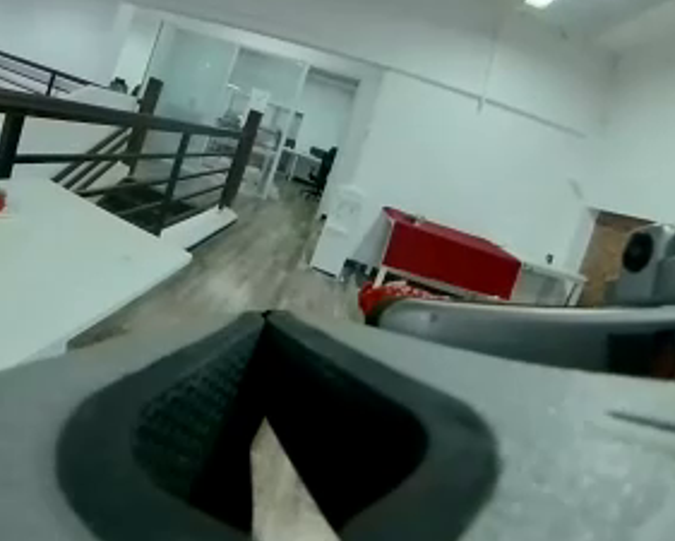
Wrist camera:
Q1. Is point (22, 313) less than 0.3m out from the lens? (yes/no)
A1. no

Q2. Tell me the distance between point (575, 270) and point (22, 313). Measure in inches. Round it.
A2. 193in

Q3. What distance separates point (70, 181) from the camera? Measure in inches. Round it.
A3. 120in

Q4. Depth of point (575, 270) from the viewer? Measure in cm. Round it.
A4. 414cm

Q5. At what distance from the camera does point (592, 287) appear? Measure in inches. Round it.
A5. 165in

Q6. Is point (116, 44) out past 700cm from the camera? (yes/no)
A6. no

